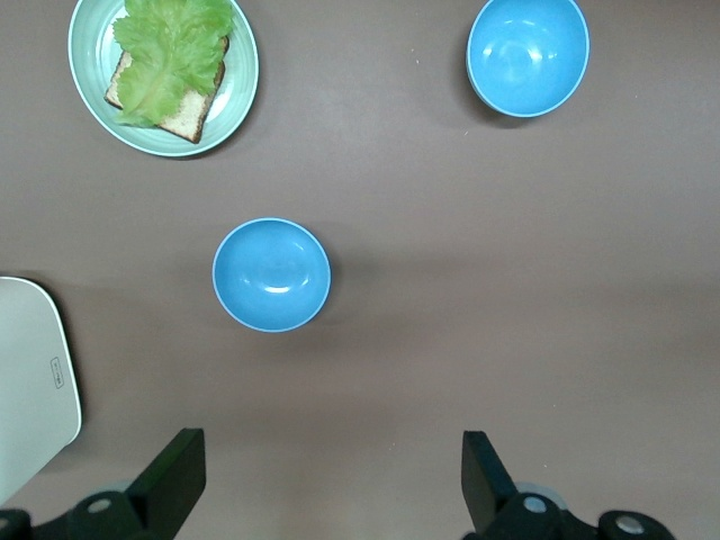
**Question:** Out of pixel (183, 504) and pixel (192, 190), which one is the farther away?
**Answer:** pixel (192, 190)

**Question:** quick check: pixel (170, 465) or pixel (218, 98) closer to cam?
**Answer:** pixel (170, 465)

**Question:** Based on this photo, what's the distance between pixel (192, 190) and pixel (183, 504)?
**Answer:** 45 cm

